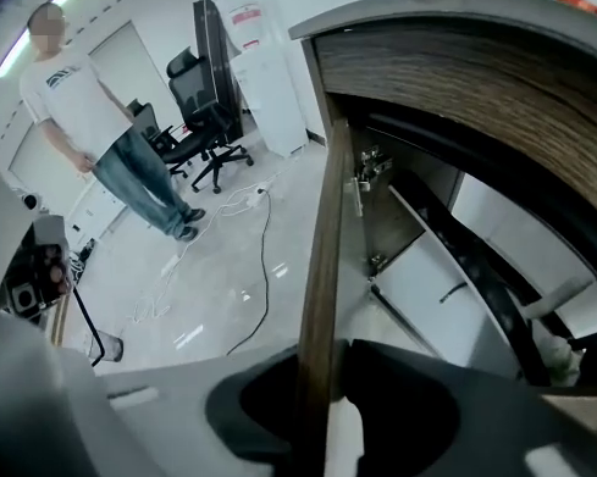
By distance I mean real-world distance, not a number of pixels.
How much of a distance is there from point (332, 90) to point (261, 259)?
0.91m

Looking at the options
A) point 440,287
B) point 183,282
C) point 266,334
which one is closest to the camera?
point 440,287

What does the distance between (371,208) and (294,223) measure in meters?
0.76

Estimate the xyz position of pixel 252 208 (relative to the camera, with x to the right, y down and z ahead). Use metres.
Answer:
(-0.319, -0.208, 1.274)

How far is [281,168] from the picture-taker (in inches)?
56.72

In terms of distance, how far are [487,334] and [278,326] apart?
75.4 centimetres

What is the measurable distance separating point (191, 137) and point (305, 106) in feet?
3.30

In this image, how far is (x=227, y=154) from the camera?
5.644ft

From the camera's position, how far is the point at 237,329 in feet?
2.66

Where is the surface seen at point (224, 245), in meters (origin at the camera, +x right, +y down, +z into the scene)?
(-0.471, 0.043, 1.161)

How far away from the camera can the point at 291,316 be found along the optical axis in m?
0.76

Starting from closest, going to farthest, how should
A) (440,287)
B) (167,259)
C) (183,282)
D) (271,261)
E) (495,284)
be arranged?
(495,284)
(440,287)
(271,261)
(183,282)
(167,259)

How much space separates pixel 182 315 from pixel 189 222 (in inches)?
29.51

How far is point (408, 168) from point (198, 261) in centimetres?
126.0

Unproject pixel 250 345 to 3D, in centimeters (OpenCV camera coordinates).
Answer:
(-22.3, 46.2, 74.1)

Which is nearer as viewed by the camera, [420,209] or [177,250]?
[420,209]

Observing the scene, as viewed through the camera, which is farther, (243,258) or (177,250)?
(177,250)

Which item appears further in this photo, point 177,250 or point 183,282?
point 177,250

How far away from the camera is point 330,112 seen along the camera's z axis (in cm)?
16.5

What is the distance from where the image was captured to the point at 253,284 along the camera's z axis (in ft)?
3.02

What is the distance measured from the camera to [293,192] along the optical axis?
4.011 ft

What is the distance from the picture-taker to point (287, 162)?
1463 mm

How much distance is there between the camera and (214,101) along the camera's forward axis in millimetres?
1188
